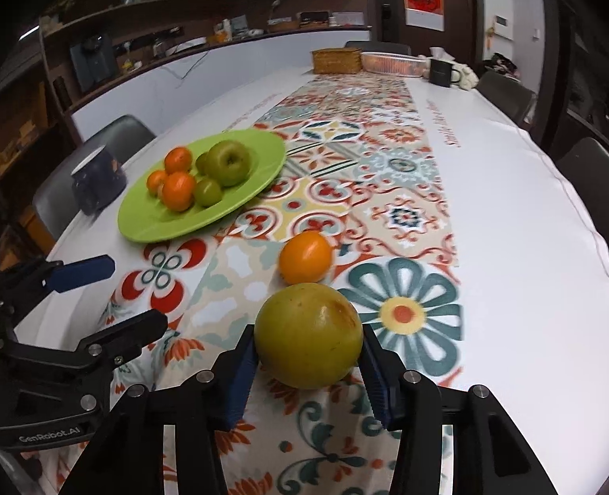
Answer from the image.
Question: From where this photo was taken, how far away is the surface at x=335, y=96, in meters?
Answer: about 0.470 meters

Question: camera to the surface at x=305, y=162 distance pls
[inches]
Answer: about 10.7 inches

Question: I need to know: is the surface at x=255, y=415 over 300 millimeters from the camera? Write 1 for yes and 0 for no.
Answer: 0

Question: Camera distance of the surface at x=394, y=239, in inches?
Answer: about 7.1 inches

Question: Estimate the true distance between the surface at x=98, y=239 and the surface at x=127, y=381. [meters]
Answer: about 0.223 meters

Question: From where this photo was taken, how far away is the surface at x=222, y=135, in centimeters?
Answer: about 32.3 centimeters

